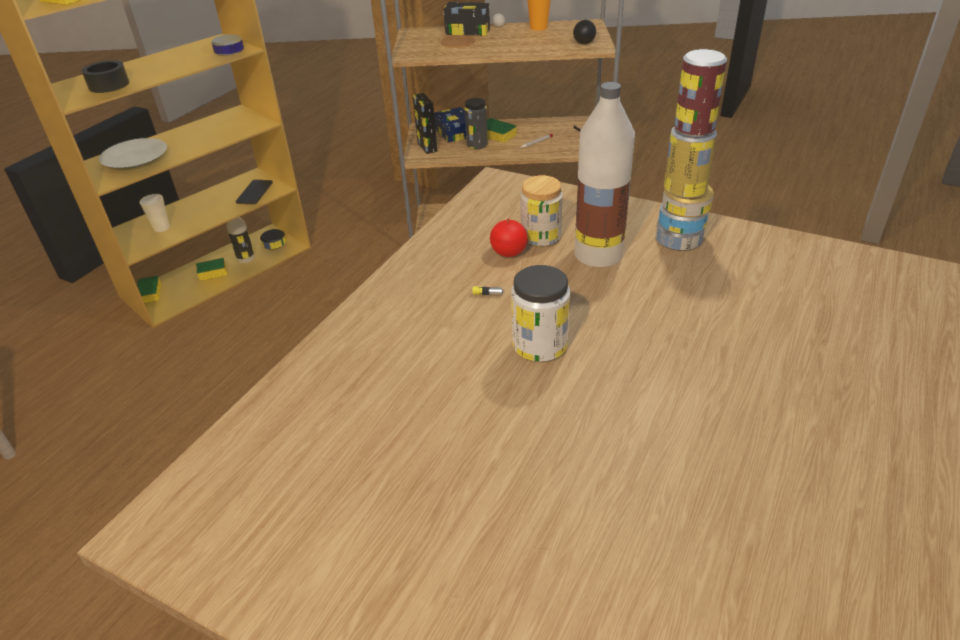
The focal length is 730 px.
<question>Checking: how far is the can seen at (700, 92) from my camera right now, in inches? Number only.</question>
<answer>44.7</answer>
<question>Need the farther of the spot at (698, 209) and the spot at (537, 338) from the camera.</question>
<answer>spot at (698, 209)</answer>
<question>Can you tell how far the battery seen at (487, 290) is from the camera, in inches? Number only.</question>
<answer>48.2</answer>
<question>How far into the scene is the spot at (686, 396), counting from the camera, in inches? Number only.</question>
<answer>40.6</answer>
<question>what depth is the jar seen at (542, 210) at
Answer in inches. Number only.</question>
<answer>50.7</answer>
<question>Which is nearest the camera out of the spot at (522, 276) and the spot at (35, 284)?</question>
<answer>spot at (522, 276)</answer>
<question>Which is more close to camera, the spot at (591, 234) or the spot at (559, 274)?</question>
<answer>spot at (559, 274)</answer>
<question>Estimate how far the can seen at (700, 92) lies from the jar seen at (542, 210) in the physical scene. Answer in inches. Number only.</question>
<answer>12.7</answer>
